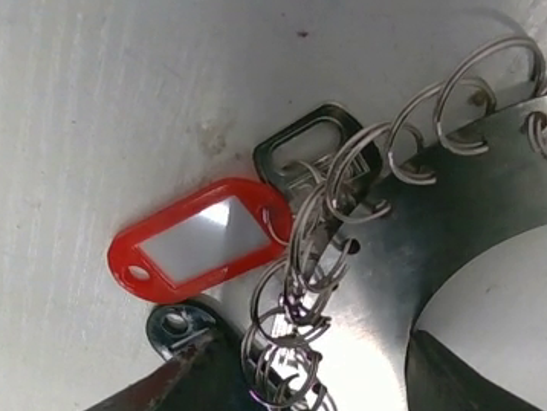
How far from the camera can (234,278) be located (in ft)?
0.475

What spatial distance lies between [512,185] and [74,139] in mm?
93

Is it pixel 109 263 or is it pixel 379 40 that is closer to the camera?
pixel 379 40

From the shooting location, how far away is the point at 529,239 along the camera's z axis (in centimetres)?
12.7

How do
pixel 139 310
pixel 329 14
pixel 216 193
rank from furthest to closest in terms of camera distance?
pixel 139 310 > pixel 216 193 > pixel 329 14

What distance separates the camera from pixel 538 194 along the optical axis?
0.395 ft

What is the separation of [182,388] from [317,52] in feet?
0.218

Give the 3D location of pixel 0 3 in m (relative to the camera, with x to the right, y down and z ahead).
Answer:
(-0.051, -0.038, 0.122)

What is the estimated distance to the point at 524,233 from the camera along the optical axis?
126mm

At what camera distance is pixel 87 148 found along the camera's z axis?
0.134 meters

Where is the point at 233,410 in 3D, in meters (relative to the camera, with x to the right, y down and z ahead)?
(-0.011, 0.058, 0.164)

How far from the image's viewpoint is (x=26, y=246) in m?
0.150

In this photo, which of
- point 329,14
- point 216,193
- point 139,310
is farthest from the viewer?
point 139,310

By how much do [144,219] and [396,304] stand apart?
6.2cm

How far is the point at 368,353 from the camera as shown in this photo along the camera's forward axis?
0.148 metres

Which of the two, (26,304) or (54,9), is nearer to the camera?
(54,9)

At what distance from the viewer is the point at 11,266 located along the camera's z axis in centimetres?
15.4

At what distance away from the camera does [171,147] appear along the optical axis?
0.428ft

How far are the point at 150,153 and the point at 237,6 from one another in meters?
0.037

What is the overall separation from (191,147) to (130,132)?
0.013 meters

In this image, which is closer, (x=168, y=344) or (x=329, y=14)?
(x=329, y=14)

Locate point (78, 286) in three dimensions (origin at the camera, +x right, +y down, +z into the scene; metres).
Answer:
(-0.049, 0.021, 0.154)

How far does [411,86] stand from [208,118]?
0.041 metres
